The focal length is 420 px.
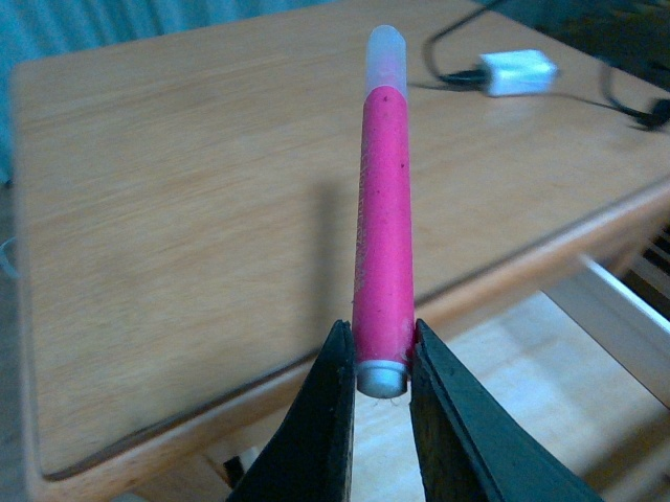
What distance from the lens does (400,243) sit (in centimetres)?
11.0

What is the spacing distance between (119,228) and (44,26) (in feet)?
3.21

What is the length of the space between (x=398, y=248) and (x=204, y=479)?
0.20 metres

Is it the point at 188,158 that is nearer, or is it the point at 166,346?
the point at 166,346

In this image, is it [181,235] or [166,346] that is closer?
[166,346]

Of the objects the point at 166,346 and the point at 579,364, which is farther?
the point at 579,364

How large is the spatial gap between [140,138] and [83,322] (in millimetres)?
157

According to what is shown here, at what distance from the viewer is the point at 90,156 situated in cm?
28.2

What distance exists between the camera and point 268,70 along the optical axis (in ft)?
1.22

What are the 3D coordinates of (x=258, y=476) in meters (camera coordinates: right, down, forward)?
(-0.011, 0.032, 0.061)

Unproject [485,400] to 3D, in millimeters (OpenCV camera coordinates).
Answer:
(27, 25, 74)

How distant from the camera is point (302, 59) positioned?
0.39 m

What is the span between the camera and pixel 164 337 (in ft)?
0.61

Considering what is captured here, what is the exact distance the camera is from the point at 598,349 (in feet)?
1.34

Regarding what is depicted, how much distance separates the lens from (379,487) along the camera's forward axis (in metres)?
0.34

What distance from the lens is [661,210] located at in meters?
0.27

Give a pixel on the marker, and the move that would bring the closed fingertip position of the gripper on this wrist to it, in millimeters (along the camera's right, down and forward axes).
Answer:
(384, 220), offset (5, -31, 12)

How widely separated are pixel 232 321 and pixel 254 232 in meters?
0.06
